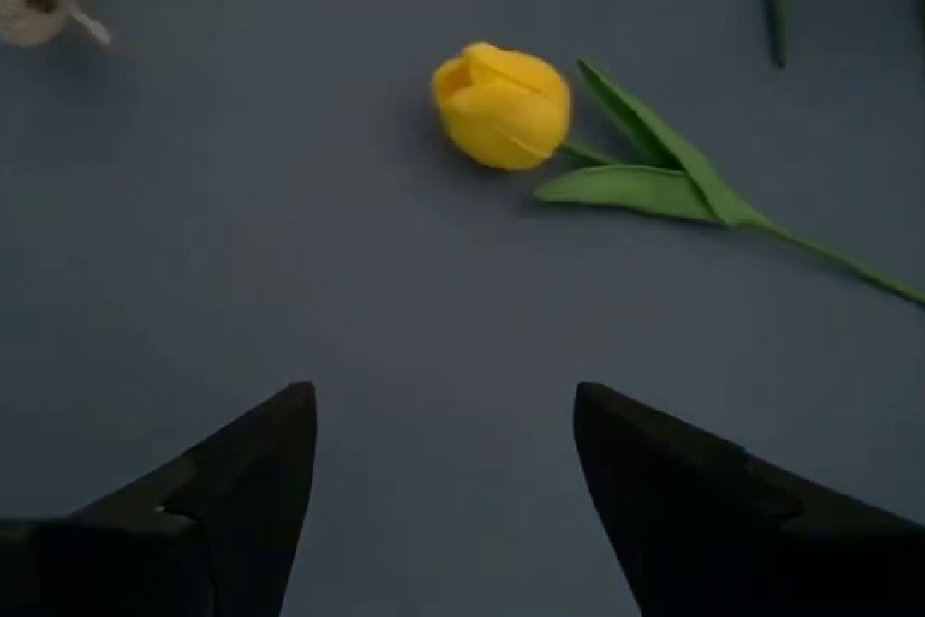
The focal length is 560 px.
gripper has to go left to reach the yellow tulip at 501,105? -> nope
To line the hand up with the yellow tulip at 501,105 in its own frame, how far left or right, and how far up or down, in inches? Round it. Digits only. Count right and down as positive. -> 1, -2
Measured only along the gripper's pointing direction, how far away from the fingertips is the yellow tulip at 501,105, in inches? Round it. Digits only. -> 3
